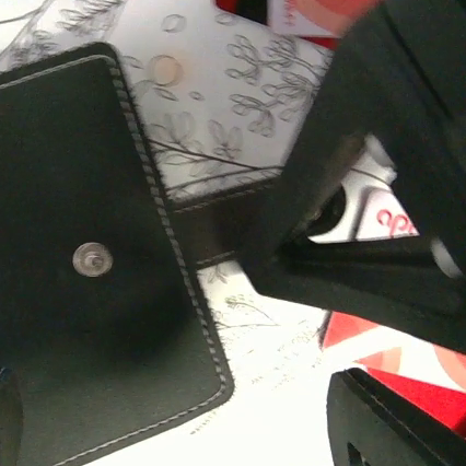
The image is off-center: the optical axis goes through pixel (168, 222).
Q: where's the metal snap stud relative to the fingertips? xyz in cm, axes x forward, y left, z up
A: (3.0, 2.2, 2.5)
